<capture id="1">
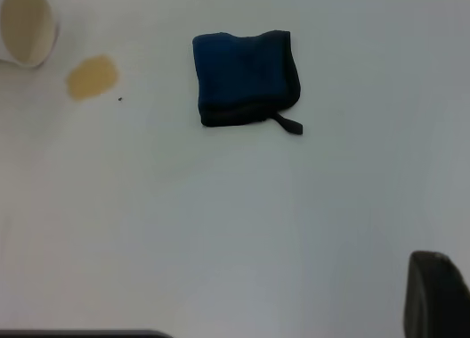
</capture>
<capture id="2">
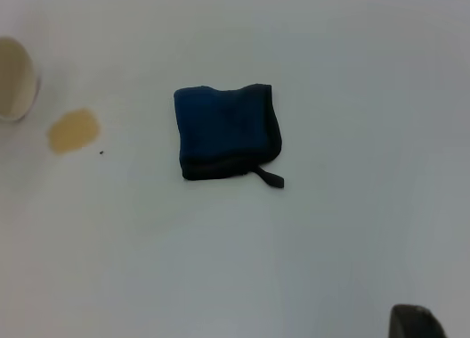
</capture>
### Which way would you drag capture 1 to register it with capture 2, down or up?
down

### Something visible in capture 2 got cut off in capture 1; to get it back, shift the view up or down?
up

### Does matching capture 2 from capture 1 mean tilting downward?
no

